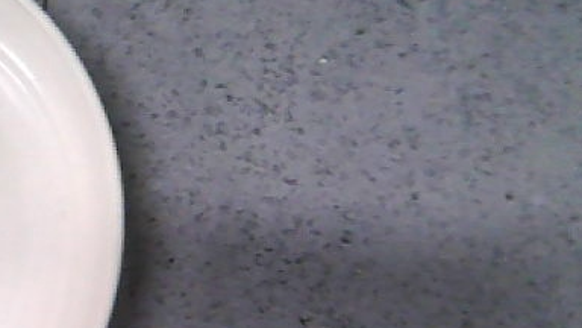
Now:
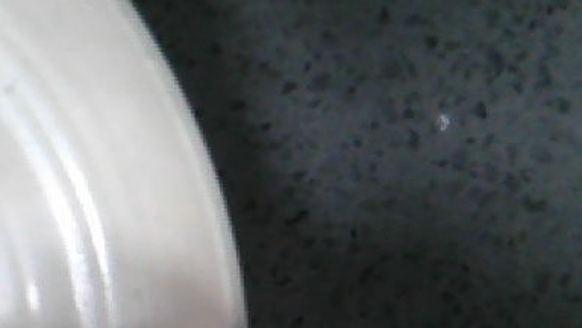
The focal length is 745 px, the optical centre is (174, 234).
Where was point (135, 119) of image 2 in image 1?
[69, 106]
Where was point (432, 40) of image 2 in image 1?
[228, 96]
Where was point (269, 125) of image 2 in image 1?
[142, 134]
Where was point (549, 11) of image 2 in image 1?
[286, 85]
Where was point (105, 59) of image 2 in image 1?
[55, 77]
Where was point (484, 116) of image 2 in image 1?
[256, 133]
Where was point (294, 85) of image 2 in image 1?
[157, 114]
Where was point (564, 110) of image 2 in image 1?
[297, 132]
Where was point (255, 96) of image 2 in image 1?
[135, 119]
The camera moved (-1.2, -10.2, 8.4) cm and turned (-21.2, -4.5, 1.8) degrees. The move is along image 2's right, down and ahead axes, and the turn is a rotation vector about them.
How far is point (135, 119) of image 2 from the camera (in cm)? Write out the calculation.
Match in image 1: (69, 106)
Lens distortion: small
With the camera's turn undone = (69, 106) rotated by (21.2, 4.5, -1.8) degrees = (109, -207)
Shift in y = -207 - 119 = -326 px
Pixels from centre = -207 - 234 = -441 px
Depth = (focal length × move down - pixels from centre × move ahead) / shift = (745 × (-10.2) - (-441) × 8.4) / (-326) = (-7599 - (-3704.4)) / (-326) = -3894.6 / (-326) = 11.9 cm
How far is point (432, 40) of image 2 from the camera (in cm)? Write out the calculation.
Match in image 1: (228, 96)
Lens distortion: small
With the camera's turn undone = (228, 96) rotated by (21.2, 4.5, -1.8) degrees = (291, -232)
Shift in y = -232 - 40 = -272 px
Pixels from centre = -232 - 234 = -466 px
Depth = (focal length × move down - pixels from centre × move ahead) / shift = (745 × (-10.2) - (-466) × 8.4) / (-272) = (-7599 - (-3914.4)) / (-272) = -3684.6 / (-272) = 13.5 cm
